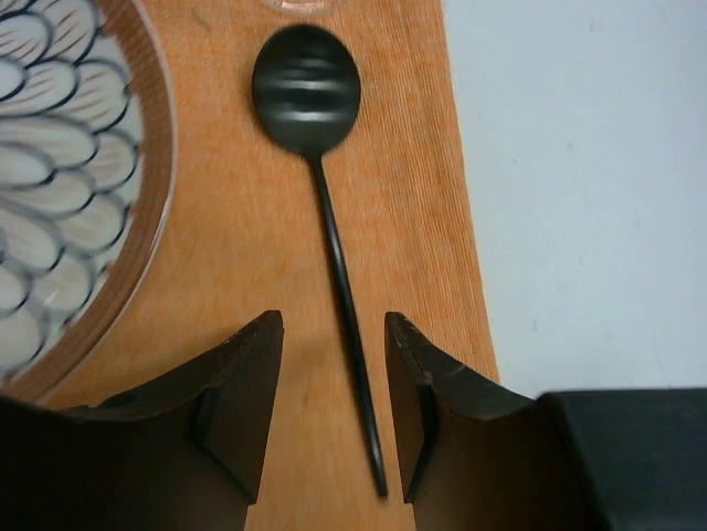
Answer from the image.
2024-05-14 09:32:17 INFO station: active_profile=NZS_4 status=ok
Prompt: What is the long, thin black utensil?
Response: It is a spoon.

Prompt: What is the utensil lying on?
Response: An orange cloth mat

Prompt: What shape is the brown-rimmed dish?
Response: Round

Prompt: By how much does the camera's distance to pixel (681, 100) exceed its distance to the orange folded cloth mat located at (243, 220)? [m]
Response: 0.145 m

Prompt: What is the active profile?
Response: The active profile is NZS_4.

